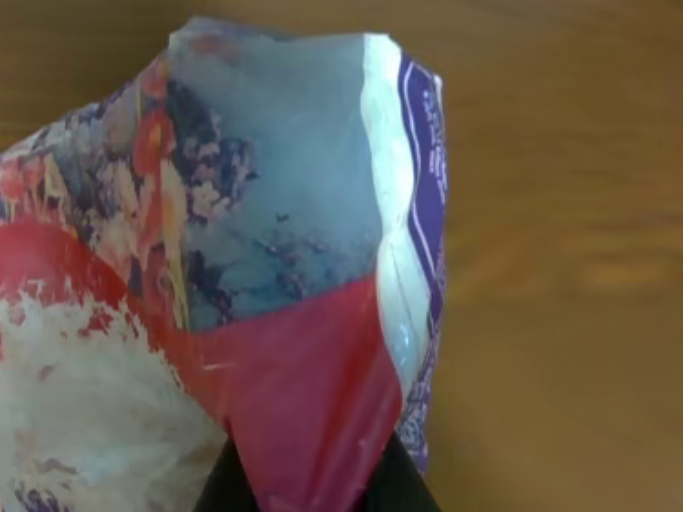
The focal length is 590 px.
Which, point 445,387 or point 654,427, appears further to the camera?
point 654,427

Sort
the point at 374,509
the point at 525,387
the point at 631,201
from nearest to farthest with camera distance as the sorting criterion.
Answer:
the point at 374,509
the point at 525,387
the point at 631,201

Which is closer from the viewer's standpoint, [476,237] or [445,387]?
[445,387]

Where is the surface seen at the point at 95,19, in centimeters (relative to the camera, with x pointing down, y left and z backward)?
(-10.9, 11.3, -26.3)

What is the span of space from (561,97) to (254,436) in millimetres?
408

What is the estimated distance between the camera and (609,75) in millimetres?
448

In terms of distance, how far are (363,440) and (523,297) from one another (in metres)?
0.305

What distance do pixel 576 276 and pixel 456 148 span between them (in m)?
0.111

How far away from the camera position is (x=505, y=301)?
343mm

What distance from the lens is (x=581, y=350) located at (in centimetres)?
36.3

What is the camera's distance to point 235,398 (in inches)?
2.43

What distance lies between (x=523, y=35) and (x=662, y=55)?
0.155m

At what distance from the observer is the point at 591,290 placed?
0.381 m

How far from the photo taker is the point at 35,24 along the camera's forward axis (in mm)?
249

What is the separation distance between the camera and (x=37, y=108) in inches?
9.47

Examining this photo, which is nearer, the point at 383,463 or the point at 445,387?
the point at 383,463

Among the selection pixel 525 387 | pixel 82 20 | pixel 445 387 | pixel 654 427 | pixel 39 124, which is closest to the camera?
pixel 39 124

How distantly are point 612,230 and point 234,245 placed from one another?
0.395 m

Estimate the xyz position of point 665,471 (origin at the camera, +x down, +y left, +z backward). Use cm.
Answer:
(13.2, -19.7, -37.4)

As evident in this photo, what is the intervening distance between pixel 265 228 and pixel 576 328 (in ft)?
1.122

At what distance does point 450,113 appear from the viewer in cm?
36.0

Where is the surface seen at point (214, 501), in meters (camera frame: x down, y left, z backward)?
(0.029, 0.015, -0.068)

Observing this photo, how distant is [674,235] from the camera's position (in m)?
0.439
